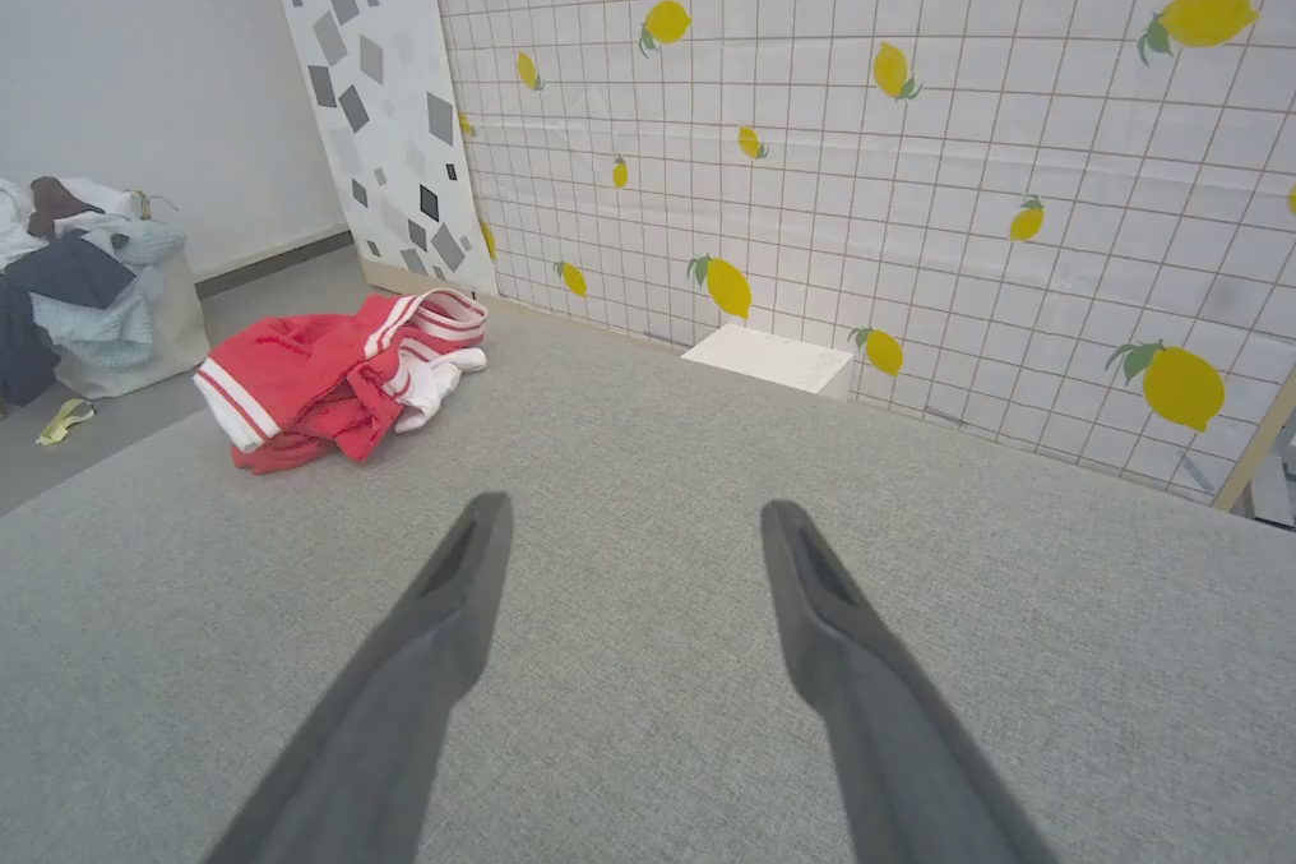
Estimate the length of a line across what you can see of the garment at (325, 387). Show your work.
Real size ≈ 18.3 cm
Edges: (212, 413), (478, 353)
Size in pixels = sqrt((478 - 212)^2 + (413 - 353)^2) = 273 px
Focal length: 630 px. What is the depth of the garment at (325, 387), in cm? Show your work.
Depth = focal length * real size / size in pixels = 630 * 18.3 / 273 = 42.2 cm
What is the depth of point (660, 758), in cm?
22.9
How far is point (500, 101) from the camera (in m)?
1.089
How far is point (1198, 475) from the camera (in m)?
0.722
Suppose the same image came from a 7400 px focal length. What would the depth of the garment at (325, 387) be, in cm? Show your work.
Depth = focal length * real size / size in pixels = 7400 * 18.3 / 273 = 496.0 cm
